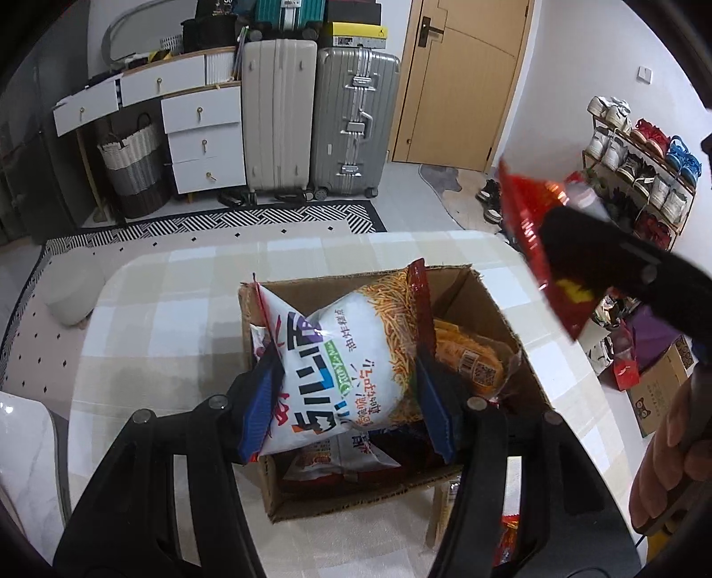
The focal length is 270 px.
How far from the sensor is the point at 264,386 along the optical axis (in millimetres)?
85

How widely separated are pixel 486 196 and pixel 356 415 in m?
2.233

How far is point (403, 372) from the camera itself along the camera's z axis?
4.27 inches

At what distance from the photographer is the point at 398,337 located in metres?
0.113

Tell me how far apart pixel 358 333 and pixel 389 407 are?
34 millimetres

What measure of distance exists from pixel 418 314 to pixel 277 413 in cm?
7.4

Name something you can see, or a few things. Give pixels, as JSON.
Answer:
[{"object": "orange pack", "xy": [467, 356]}, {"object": "shoe rack", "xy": [636, 160]}, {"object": "table stand suitcases", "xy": [280, 115]}, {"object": "open cardboard box", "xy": [356, 498]}, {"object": "loose packet", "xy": [507, 538]}, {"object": "red pack", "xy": [529, 214]}]

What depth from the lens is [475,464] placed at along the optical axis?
0.050m

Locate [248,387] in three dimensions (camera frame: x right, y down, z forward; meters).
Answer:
(-0.034, 0.034, 0.081)

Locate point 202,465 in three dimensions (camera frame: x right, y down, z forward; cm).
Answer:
(-3.6, 4.3, 4.7)

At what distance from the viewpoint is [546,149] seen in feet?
5.764

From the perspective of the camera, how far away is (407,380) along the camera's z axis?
108mm

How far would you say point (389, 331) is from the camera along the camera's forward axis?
11.2 cm

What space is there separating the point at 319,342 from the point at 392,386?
0.035 m

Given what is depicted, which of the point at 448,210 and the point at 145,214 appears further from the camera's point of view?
the point at 448,210

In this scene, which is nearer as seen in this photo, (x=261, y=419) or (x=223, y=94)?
(x=261, y=419)

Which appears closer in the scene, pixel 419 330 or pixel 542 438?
pixel 542 438

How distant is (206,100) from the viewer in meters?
0.904
